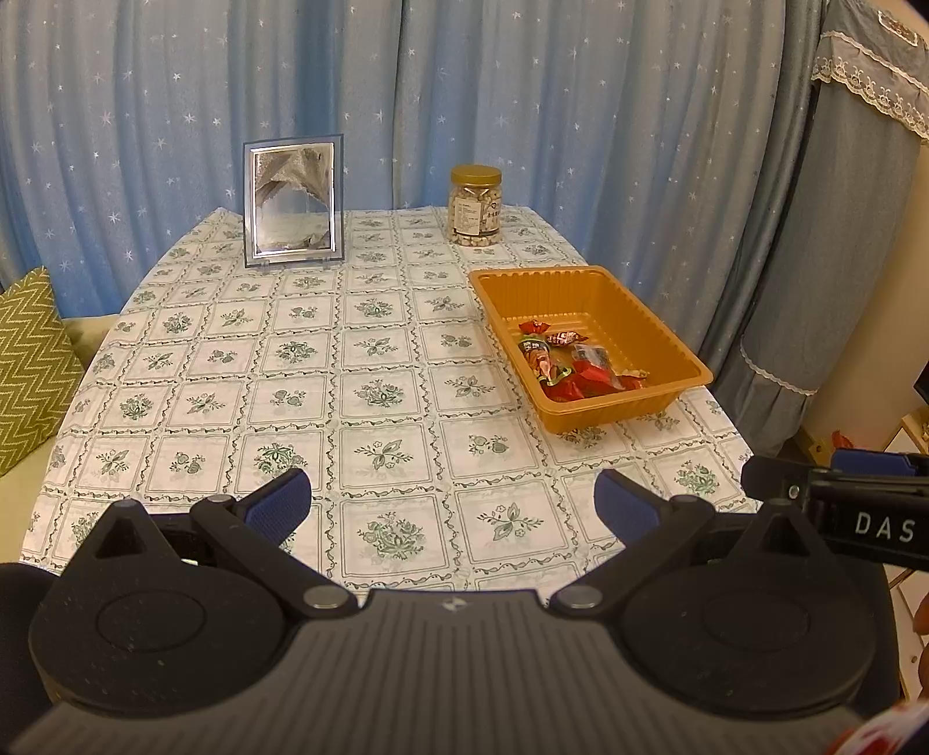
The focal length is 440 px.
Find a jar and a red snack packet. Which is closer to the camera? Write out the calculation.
Jar: pixel (475, 197), depth: about 72.8 cm
Red snack packet: pixel (533, 326), depth: about 55.2 cm
Depths: 55.2 < 72.8
Closer to the camera: red snack packet
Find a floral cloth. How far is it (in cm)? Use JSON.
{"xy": [366, 373], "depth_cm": 48.9}
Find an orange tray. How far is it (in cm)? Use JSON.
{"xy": [585, 299], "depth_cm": 60.9}
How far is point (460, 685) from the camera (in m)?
0.043
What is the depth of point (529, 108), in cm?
85.1
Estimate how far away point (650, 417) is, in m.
0.450
